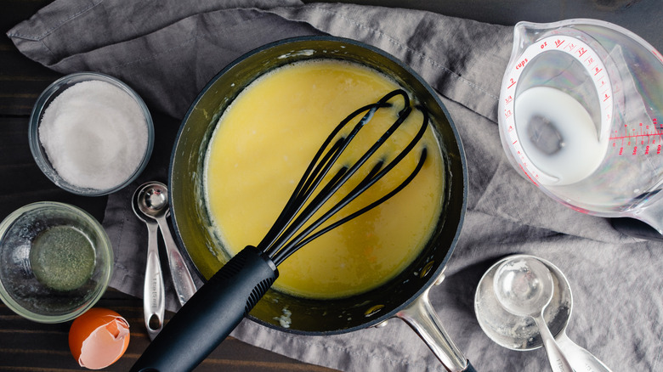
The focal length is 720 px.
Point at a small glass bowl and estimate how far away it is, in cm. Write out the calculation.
Location: (42, 151)
Endpoints: (37, 98), (139, 173)
Span in pixels = √((139 - 37)² + (173 - 98)²) = 127 px
Actual span ≈ 9.2 cm
Distance = focal length × actual span / span in pixels = 720 × 9.2 / 127 = 52.2 cm
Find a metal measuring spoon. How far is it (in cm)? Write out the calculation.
Location: (151, 273)
Endpoints: (143, 185), (155, 336)
Span in pixels = √((155 - 143)² + (336 - 185)²) = 151 px
Actual span ≈ 11.1 cm
Distance = focal length × actual span / span in pixels = 720 × 11.1 / 151 = 52.9 cm
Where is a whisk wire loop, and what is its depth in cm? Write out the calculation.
Location: (322, 167)
Endpoints: (266, 254), (417, 106)
Span in pixels = √((417 - 266)² + (254 - 106)²) = 211 px
Actual span ≈ 13.2 cm
Distance = focal length × actual span / span in pixels = 720 × 13.2 / 211 = 45.0 cm
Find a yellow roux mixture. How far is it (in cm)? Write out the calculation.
Location: (283, 158)
Endpoints: (239, 95), (407, 263)
Span in pixels = √((407 - 239)² + (263 - 95)²) = 238 px
Actual span ≈ 16.2 cm
Distance = focal length × actual span / span in pixels = 720 × 16.2 / 238 = 49.0 cm
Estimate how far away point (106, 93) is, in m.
0.524
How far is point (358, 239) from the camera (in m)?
0.491
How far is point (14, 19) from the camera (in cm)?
53.8
